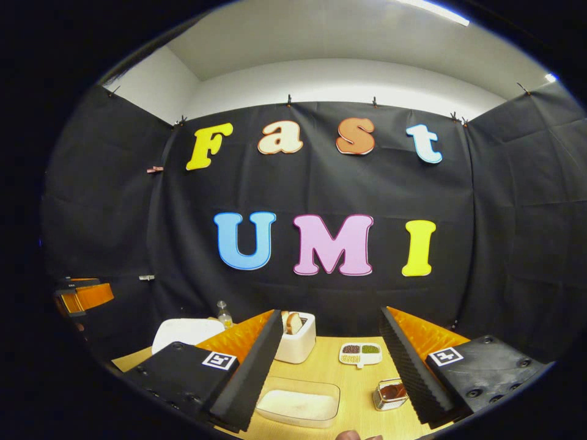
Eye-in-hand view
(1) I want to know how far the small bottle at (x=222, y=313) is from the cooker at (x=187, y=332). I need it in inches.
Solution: 9.0 inches.
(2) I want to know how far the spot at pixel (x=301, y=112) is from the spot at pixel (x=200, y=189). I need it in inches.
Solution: 28.6 inches.
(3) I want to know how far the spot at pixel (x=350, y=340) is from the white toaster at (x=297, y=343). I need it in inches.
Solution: 11.7 inches.
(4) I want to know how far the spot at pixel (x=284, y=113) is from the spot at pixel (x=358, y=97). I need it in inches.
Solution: 19.2 inches.
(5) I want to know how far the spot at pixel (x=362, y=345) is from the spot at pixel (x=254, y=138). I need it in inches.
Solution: 48.1 inches.
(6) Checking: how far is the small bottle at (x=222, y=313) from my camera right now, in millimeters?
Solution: 710 millimeters.
